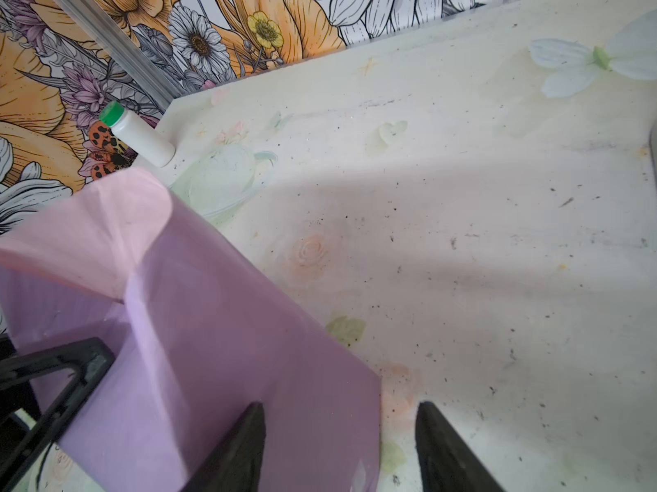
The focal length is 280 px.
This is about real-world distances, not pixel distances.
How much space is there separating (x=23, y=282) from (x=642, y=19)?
48.0 centimetres

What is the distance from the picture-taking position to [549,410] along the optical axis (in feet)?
0.511

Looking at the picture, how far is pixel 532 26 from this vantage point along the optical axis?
0.296m

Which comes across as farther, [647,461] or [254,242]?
[254,242]

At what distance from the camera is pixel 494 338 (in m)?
0.185

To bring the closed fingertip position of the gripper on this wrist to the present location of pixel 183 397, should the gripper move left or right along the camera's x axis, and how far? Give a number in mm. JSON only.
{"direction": "left", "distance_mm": 41}

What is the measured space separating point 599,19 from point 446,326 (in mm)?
315

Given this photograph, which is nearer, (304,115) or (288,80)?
(304,115)

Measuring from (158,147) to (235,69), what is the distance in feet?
0.753

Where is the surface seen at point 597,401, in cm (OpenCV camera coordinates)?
(15.6, 8.4, 14.8)

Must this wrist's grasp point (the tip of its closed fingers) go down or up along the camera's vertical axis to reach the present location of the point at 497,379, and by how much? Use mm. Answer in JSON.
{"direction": "down", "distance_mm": 28}

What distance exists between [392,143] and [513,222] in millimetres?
152

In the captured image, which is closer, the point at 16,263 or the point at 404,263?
the point at 16,263

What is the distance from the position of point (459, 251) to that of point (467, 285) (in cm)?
2.9

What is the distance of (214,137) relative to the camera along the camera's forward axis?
50.8 cm

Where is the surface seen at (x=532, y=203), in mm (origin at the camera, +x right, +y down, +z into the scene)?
(163, -31, 214)

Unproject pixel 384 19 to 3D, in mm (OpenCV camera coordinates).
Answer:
(86, -318, 428)

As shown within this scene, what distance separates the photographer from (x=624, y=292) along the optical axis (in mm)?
165

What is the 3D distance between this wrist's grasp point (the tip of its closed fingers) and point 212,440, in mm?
39

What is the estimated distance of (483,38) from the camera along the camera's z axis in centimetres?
32.1

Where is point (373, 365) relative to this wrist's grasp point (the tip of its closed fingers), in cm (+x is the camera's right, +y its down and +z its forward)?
(3.3, 3.4, 12.2)

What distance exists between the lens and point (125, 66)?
66.2 centimetres

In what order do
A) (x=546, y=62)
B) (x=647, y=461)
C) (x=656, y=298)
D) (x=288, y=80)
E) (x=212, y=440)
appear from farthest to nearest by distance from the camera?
(x=288, y=80) > (x=546, y=62) > (x=656, y=298) > (x=647, y=461) > (x=212, y=440)

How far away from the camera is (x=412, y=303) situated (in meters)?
0.221

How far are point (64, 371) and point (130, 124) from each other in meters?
0.472

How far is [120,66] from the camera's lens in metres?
0.659

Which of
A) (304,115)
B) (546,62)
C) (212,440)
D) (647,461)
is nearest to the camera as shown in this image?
(212,440)
